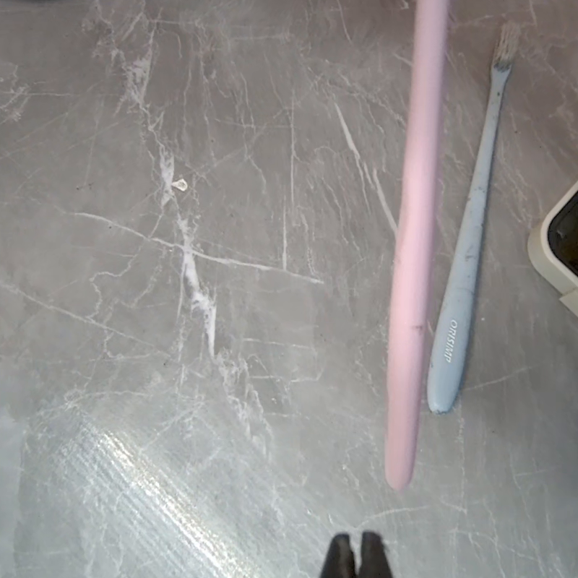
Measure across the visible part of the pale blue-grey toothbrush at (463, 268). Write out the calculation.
Actual size ≈ 19.2 cm
Edges: (439, 412), (506, 24)
Size in the image = √((506 − 439)² + (412 − 24)²) = 394 px
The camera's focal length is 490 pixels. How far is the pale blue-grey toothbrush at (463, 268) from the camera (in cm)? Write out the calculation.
Depth = focal length × actual size / size in the image = 490 × 19.2 / 394 = 23.9 cm
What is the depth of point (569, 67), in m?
0.255
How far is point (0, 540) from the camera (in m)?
0.230
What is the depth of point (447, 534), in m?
0.218
